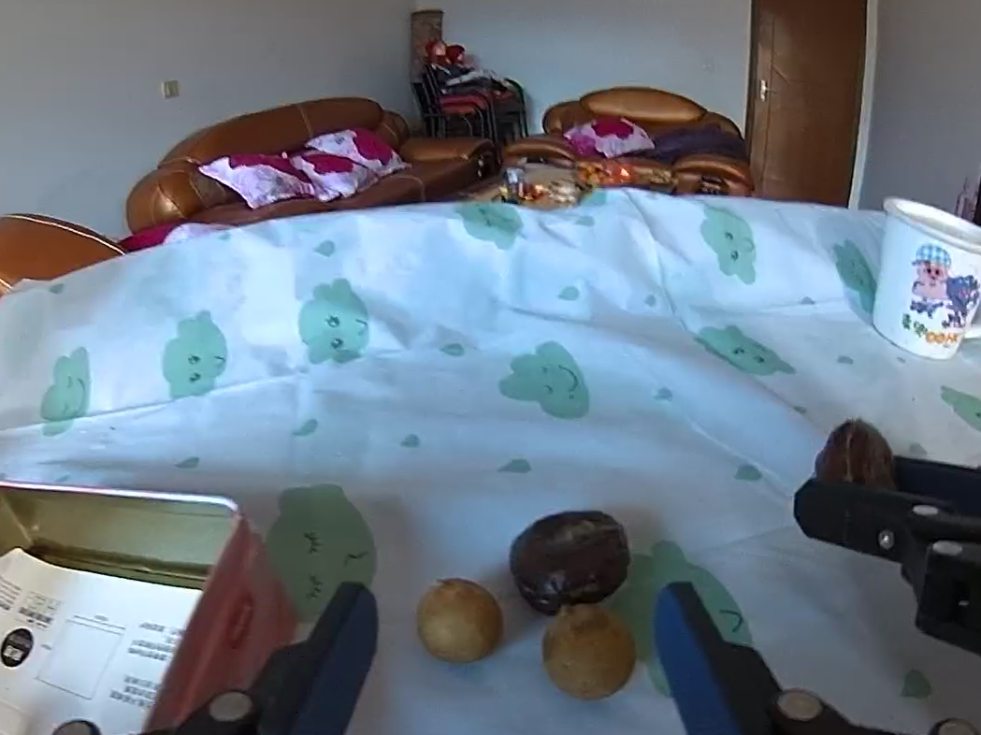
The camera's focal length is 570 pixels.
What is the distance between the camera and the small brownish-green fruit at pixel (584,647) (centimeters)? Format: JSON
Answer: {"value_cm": 14.7}
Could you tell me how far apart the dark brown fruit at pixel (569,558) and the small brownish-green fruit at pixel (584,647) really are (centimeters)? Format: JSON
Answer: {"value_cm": 3.2}
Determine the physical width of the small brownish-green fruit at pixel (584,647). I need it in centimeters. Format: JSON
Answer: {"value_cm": 2.6}
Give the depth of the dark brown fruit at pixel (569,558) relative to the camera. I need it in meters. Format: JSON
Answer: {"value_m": 0.172}
